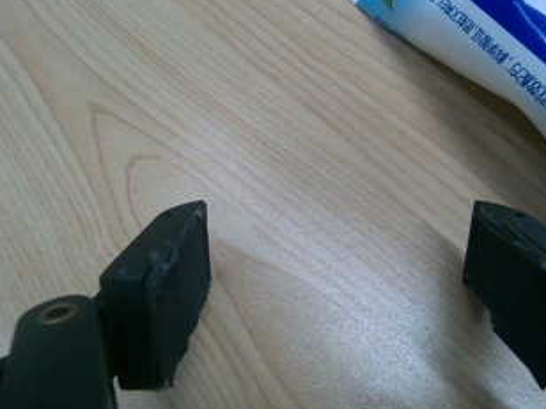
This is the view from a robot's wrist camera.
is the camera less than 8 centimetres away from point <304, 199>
no

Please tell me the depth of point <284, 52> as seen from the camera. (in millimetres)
151 millimetres

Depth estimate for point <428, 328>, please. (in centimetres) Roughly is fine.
10 centimetres

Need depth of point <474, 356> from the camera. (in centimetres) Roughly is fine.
9 centimetres

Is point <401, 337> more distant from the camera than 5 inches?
no

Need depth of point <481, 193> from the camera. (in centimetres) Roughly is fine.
11 centimetres

